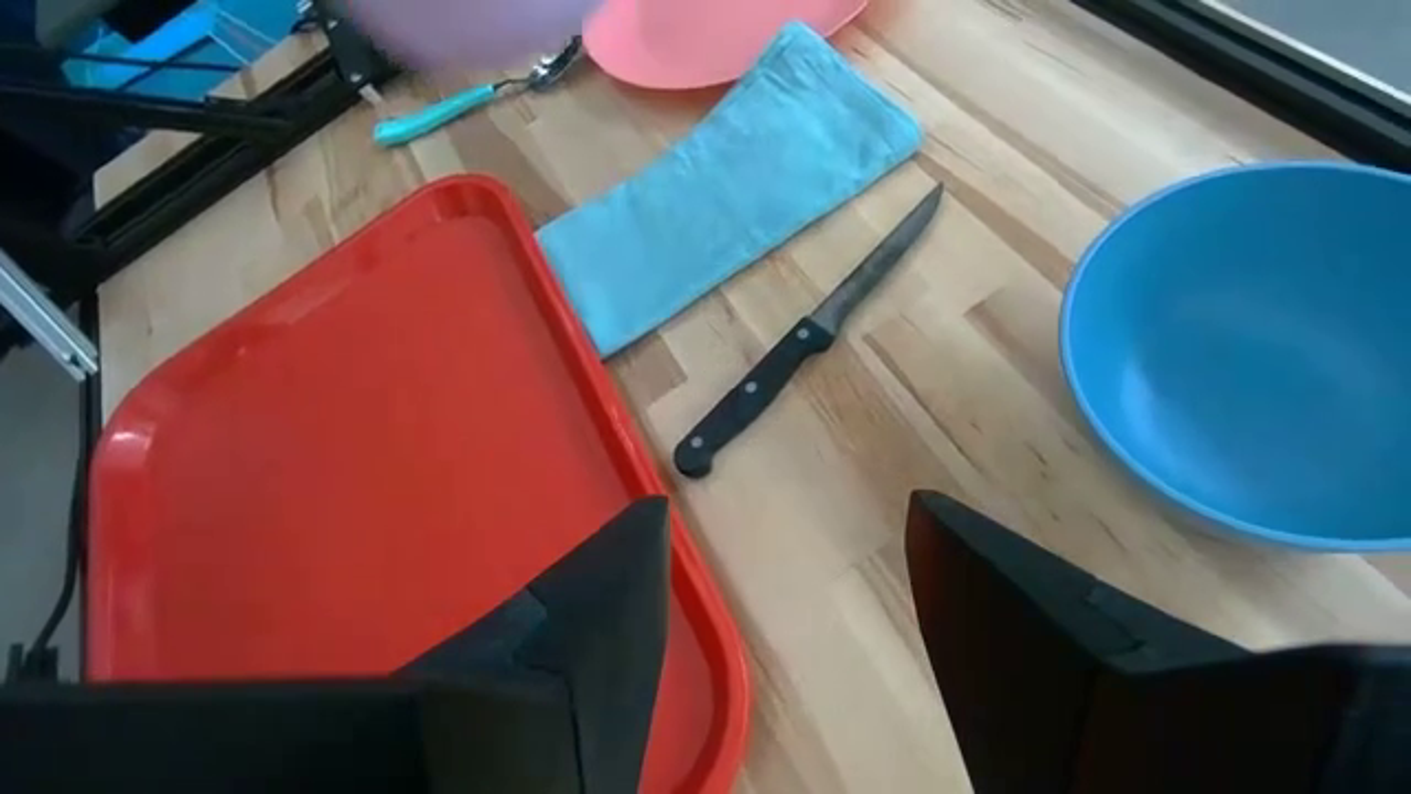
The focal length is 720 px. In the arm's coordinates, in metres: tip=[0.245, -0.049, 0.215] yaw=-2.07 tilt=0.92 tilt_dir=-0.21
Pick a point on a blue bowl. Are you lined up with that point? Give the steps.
Blue bowl: pixel (1237, 329)
Where the gripper would land, going straight down: (938, 691)
Error right in the picture ≈ 0.146 m
Error up in the picture ≈ 0.136 m
Picture right, in the arm's axes = (cos(yaw), sin(yaw)) = (cos(-2.07), sin(-2.07)) = (-0.479, -0.878)
Picture up, in the arm's axes = (-sin(yaw), cos(yaw)) = (0.878, -0.479)
Move = error right × picture right + error up × picture up = 0.146 × (-0.479, -0.878) + 0.136 × (0.878, -0.479) = (0.049, -0.193) m
Goal = tip + move = (0.245, -0.049) + (0.049, -0.193) = (0.294, -0.242) m
Length of the move = √(0.049² + (-0.193)²) = 0.199 m
Lined up (within 0.02 m)? 0.199 ≥ 0.02, so no
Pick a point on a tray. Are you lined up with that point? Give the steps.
Tray: pixel (360, 462)
Where the gripper would land, going straight down: (938, 691)
Error right in the picture ≈ -0.327 m
Error up in the picture ≈ 0.145 m
Picture right, in the arm's axes = (cos(yaw), sin(yaw)) = (cos(-2.07), sin(-2.07)) = (-0.479, -0.878)
Picture up, in the arm's axes = (-sin(yaw), cos(yaw)) = (0.878, -0.479)
Move = error right × picture right + error up × picture up = -0.327 × (-0.479, -0.878) + 0.145 × (0.878, -0.479) = (0.284, 0.218) m
Goal = tip + move = (0.245, -0.049) + (0.284, 0.218) = (0.529, 0.169) m
Length of the move = √(0.284² + 0.218²) = 0.358 m
Lined up (within 0.02 m)? 0.358 ≥ 0.02, so no
